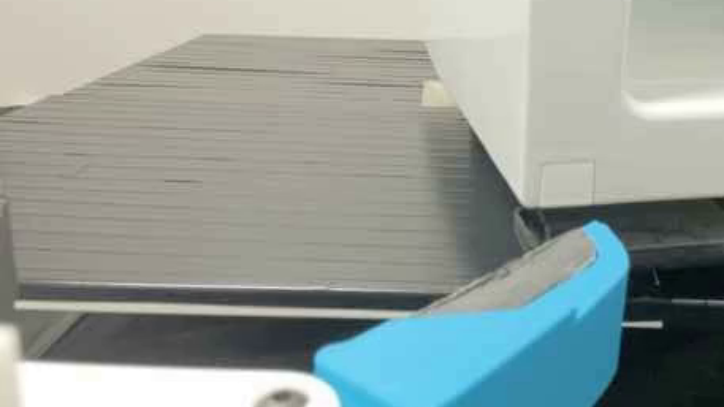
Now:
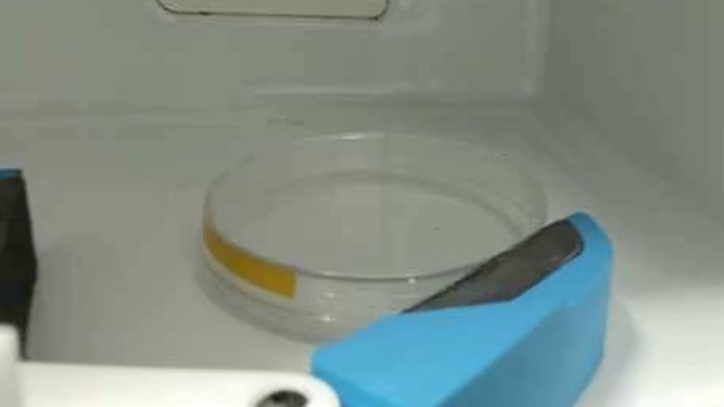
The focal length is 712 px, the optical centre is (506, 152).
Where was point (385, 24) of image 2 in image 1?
out of view
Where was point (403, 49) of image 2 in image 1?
out of view
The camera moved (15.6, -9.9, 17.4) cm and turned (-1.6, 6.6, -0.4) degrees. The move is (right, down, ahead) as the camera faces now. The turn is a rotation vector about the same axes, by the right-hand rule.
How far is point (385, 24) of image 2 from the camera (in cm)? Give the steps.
In image 1: out of view, so can't triangulate
Depth ≈ 33.6 cm
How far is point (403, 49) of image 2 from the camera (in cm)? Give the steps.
In image 1: out of view, so can't triangulate
Depth ≈ 34.2 cm
